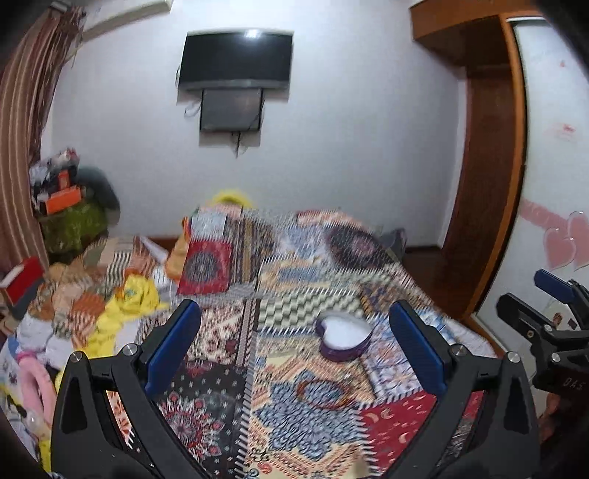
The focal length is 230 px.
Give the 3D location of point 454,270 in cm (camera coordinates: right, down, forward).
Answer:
(152.0, 31.6, 175.3)

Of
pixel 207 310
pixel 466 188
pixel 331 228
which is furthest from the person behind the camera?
pixel 466 188

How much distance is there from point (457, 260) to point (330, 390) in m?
2.133

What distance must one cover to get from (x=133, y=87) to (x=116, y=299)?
59.18 inches

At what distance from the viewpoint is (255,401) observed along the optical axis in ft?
0.778

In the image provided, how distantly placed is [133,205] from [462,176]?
2.865 metres

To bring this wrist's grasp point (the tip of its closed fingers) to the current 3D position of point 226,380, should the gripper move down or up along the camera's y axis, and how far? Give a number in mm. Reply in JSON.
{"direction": "down", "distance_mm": 161}

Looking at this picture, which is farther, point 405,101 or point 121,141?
point 405,101

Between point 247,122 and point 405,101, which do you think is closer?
point 247,122

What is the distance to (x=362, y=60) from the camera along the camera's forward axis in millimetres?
1255

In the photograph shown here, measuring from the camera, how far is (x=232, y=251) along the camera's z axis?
0.710 meters

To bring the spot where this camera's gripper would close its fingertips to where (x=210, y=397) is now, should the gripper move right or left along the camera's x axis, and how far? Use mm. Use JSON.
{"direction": "left", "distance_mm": 109}

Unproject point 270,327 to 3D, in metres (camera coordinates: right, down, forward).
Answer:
(-0.044, 0.157, 0.372)

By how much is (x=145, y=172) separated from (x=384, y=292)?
63.75 inches

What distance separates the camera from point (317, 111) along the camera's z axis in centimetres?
138.8

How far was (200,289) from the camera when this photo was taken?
0.609 m

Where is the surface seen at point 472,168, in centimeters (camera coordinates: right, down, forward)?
(163.9, -63.5, 154.7)

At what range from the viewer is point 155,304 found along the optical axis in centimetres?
53.0

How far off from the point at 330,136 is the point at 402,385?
5.066 feet

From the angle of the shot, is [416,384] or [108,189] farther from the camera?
[108,189]

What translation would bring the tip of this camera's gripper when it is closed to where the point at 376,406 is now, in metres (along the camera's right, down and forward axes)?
(0.105, 0.184, 0.086)

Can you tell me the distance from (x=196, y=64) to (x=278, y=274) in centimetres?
140.7

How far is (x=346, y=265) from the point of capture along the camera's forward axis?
76.2 cm

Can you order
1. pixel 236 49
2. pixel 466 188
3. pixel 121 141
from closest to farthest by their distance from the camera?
pixel 236 49 < pixel 121 141 < pixel 466 188

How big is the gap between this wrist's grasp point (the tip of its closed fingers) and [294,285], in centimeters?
37.3

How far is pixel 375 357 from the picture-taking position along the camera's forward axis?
0.317 metres

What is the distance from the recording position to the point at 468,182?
5.283 ft
